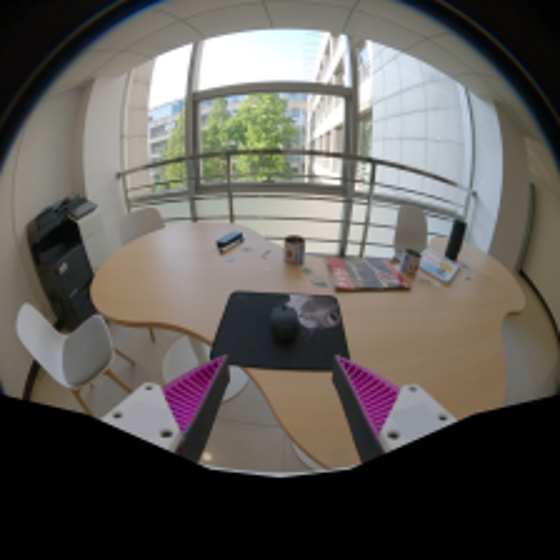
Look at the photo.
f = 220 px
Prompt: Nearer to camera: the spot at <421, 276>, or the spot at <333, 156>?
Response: spot at <421, 276>

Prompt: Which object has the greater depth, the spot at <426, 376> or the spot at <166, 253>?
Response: spot at <166, 253>

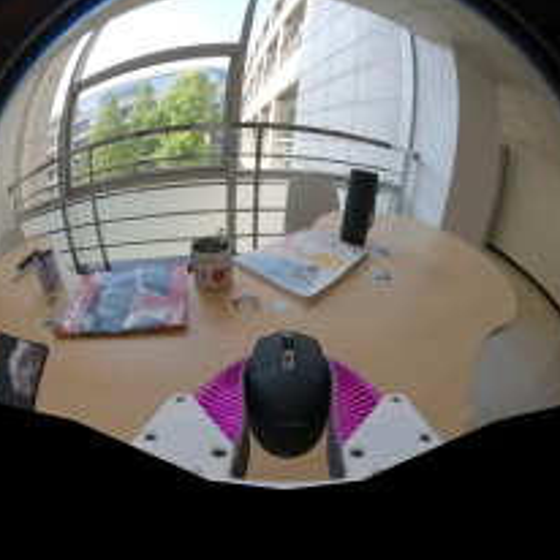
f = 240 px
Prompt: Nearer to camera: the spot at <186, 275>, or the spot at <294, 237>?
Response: spot at <186, 275>

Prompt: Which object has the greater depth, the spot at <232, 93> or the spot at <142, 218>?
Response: spot at <142, 218>

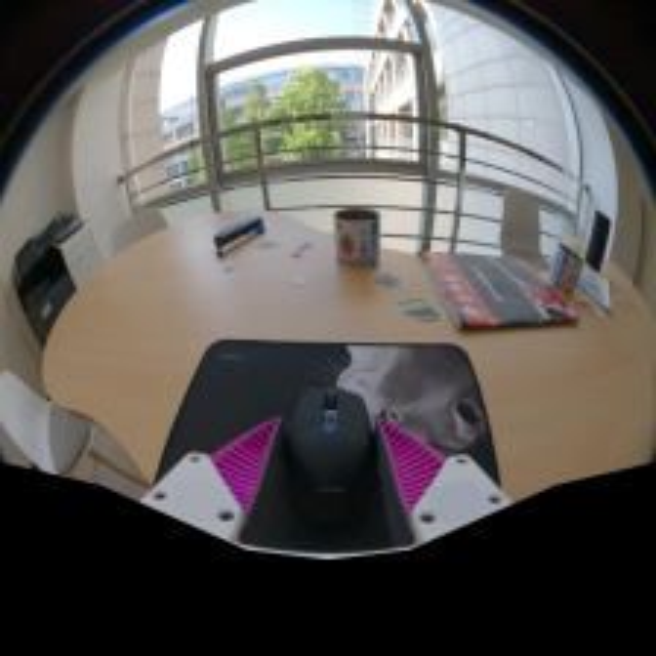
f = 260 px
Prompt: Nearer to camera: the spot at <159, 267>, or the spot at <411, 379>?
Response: spot at <411, 379>

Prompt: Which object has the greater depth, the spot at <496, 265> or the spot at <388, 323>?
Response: spot at <496, 265>

